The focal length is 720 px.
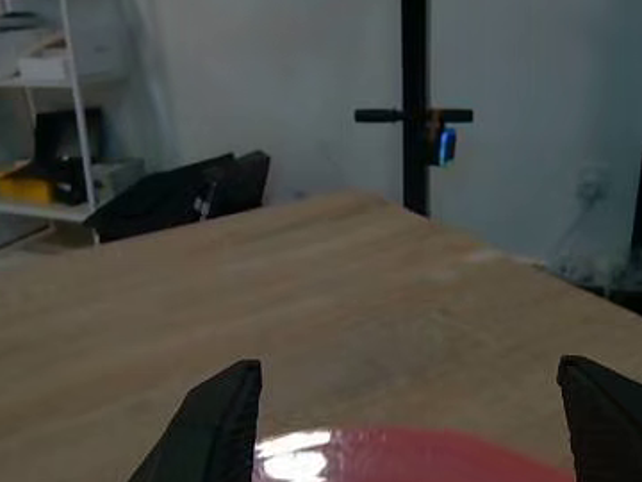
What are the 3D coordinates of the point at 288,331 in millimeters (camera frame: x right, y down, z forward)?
(-18, 52, 418)

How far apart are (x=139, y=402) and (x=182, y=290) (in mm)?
138

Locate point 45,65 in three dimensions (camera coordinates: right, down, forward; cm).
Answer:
(-71.5, -45.6, 193.2)

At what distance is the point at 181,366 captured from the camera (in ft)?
1.26

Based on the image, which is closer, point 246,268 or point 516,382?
point 516,382

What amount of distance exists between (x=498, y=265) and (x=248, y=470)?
0.42 m

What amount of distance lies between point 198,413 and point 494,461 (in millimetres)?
207

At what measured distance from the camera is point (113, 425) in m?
0.33

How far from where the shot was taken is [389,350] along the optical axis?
0.39 meters

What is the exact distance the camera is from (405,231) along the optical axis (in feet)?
1.84

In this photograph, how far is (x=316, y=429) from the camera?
316mm

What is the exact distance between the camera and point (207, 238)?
22.52 inches

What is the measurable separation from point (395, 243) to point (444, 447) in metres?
0.27

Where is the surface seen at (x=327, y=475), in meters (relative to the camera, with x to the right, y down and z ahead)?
(0.003, 0.089, 0.268)

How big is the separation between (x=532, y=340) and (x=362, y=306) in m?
0.10

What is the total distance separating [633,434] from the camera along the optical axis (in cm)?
8.0

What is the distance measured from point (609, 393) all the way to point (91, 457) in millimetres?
271

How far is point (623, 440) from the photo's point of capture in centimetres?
8.3

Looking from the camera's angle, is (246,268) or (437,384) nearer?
(437,384)

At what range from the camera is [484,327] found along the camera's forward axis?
40.5 cm
